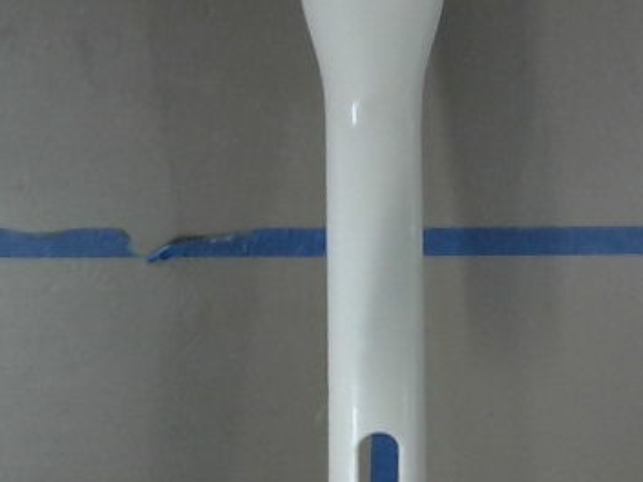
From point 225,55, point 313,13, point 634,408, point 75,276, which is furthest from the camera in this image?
point 634,408

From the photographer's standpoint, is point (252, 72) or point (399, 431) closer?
point (399, 431)

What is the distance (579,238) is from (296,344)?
0.10 m

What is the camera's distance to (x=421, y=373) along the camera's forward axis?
0.20 metres

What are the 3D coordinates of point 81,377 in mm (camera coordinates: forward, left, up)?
(283, 80, -45)

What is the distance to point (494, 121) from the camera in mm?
255

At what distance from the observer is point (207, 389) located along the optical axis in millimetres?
286

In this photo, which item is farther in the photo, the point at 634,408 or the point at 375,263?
the point at 634,408

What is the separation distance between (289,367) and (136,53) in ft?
0.37

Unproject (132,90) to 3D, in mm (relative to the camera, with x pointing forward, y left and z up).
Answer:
(250, 56, 44)

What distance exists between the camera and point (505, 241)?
26.9cm

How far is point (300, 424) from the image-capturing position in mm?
292

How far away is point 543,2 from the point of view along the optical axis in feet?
0.80

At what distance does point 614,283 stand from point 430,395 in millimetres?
71

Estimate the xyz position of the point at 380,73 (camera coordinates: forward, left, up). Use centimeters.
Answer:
(19.6, -1.4, 3.9)

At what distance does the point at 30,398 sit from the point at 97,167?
0.09 meters

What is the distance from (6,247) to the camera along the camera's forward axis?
0.873 feet

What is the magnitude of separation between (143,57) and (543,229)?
0.437ft

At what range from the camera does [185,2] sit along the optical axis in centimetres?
24.2

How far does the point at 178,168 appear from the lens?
0.850ft

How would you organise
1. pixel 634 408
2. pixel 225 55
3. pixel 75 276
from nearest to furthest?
pixel 225 55, pixel 75 276, pixel 634 408

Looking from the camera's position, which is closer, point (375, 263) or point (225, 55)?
point (375, 263)

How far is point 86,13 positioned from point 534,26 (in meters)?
0.13
